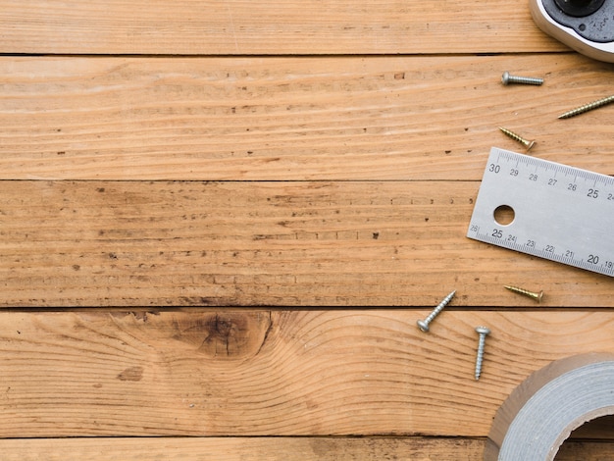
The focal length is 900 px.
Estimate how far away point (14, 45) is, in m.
0.450
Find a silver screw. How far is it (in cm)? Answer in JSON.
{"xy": [481, 348], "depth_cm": 44.8}
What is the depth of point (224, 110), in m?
0.450
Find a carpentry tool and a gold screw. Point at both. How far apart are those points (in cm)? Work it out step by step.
Carpentry tool: pixel (545, 210), depth ≈ 44.5 cm
Gold screw: pixel (527, 292), depth ≈ 44.6 cm
Difference across the image ≈ 4.2 cm
Depth difference = 44.6 - 44.5 = 0.1 cm
Total distance = √(difference across the image² + depth difference²) = √(4.2² + 0.1²) = 4.2 cm
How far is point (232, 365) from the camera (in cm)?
45.3
